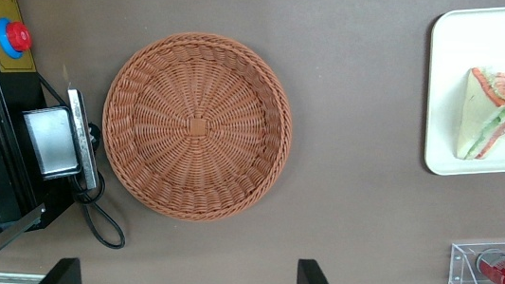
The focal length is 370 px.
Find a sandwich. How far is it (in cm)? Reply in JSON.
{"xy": [486, 113], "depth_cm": 53.2}
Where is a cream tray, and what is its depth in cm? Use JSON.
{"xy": [459, 84], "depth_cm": 59.3}
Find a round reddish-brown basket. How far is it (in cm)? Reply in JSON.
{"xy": [196, 123], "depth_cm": 60.1}
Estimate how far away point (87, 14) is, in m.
0.585
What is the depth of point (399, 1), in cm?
57.1
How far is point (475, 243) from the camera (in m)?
0.652
